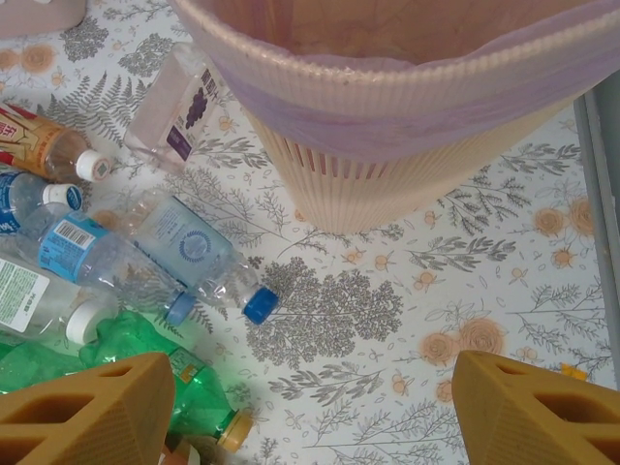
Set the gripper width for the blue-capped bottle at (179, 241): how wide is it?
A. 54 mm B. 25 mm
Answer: A
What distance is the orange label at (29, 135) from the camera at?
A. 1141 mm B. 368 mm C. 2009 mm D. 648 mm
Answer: B
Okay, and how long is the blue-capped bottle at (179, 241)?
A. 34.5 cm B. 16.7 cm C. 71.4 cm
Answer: B
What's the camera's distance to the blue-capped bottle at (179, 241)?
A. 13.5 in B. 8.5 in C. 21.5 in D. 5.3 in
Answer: A
